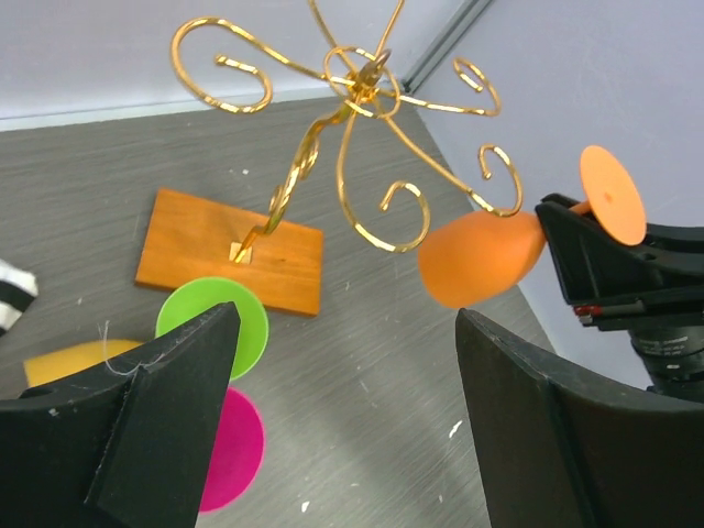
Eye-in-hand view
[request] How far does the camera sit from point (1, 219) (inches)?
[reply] 17.0
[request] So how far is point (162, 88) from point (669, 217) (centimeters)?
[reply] 73.4
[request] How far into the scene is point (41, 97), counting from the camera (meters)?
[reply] 0.482
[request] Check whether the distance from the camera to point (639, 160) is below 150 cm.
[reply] yes
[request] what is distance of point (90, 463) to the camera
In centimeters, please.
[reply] 6.6
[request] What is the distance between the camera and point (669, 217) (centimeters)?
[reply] 62.1
